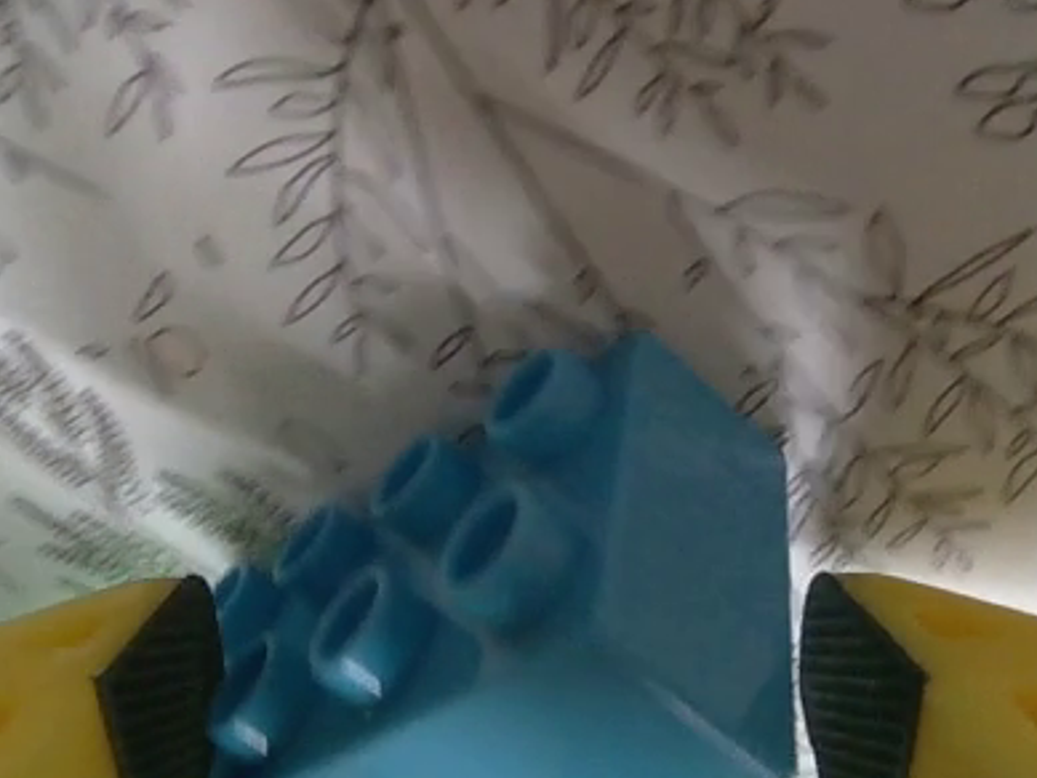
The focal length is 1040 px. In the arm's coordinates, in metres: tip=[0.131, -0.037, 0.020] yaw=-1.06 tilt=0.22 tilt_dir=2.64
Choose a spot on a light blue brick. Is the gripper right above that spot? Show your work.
Light blue brick: at (561, 616)
Where the gripper would land: (508, 623)
Offset right in the image: about 0.006 m
Offset up in the image: about 0.019 m
Image right, in the arm's axes = (cos(yaw), sin(yaw)) = (cos(-1.06), sin(-1.06)) = (0.489, -0.872)
Image up, in the arm's axes = (-sin(yaw), cos(yaw)) = (0.872, 0.489)
Move = offset right * image right + offset up * image up = 0.006 * (0.489, -0.872) + 0.019 * (0.872, 0.489) = (0.020, 0.004) m
Goal = tip + move = (0.131, -0.037) + (0.020, 0.004) = (0.151, -0.033) m
Distance to move = sqrt(0.020^2 + 0.004^2) = 0.02040 m
Lined up (within 0.02 m)? 0.02040 >= 0.02, so no
